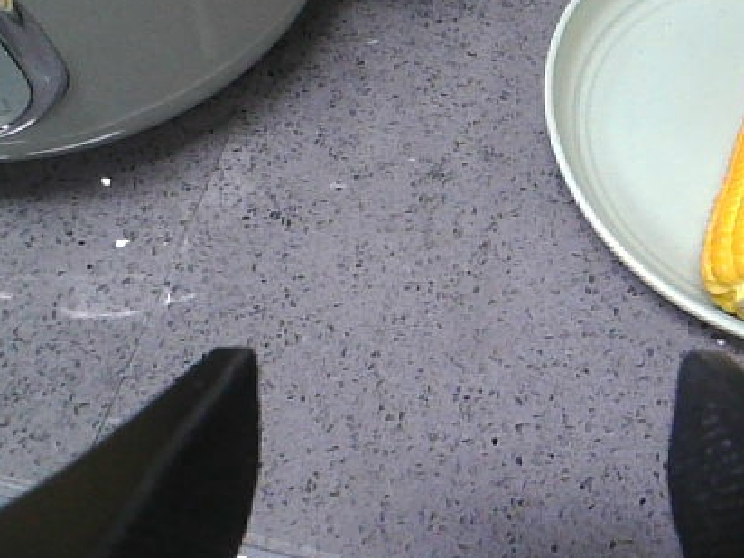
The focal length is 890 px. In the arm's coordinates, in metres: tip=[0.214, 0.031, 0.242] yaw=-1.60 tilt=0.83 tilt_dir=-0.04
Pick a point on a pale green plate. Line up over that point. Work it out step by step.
Pale green plate: at (618, 148)
Spot straight below the gripper: (450, 541)
Gap right in the picture ≈ 0.063 m
Gap up in the picture ≈ 0.144 m
Picture right, in the arm's axes = (cos(yaw), sin(yaw)) = (cos(-1.60), sin(-1.60)) = (-0.029, -1.000)
Picture up, in the arm's axes = (-sin(yaw), cos(yaw)) = (1.000, -0.029)
Move = gap right × picture right + gap up × picture up = 0.063 × (-0.029, -1.000) + 0.144 × (1.000, -0.029) = (0.142, -0.067) m
New position = tip + move = (0.214, 0.031) + (0.142, -0.067) = (0.356, -0.036) m
Distance to move = √(0.142² + (-0.067)²) = 0.157 m
Lined up before the move (within 0.02 m)? 0.157 ≥ 0.02, so no
